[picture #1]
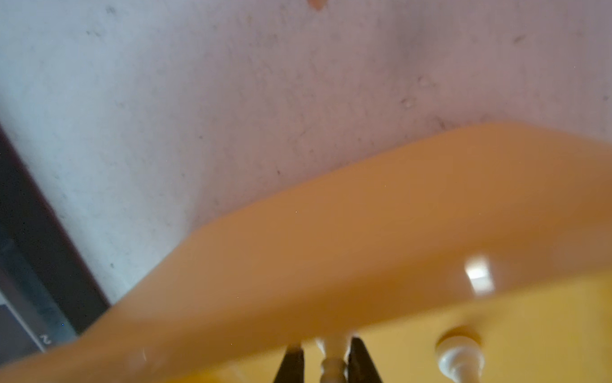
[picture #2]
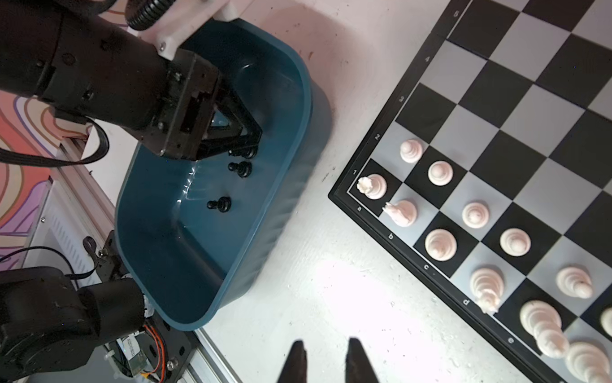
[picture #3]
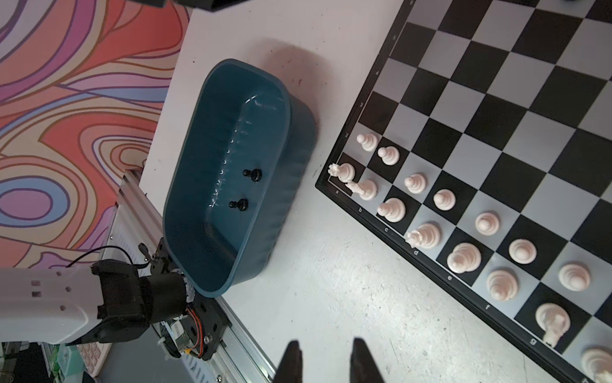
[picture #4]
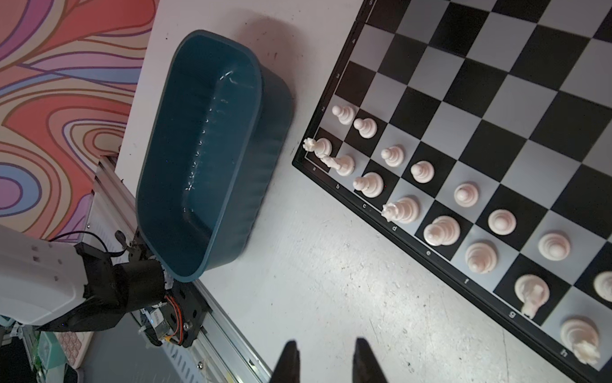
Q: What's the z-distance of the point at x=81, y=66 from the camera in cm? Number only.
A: 54.4
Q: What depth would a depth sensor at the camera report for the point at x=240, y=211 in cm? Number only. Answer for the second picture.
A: 32.0
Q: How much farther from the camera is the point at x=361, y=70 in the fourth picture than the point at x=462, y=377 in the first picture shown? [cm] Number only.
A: 17.1
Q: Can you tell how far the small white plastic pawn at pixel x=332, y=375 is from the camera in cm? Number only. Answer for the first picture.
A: 8.8
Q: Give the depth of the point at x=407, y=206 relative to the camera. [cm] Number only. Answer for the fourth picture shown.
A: 22.9
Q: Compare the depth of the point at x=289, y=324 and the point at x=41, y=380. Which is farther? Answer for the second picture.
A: point at x=41, y=380
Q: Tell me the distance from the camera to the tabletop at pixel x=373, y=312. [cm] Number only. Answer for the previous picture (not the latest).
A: 29.5
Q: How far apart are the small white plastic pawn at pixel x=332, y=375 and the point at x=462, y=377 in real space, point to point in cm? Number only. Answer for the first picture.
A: 4.6
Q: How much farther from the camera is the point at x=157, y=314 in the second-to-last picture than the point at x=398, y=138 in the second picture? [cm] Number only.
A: 20.2
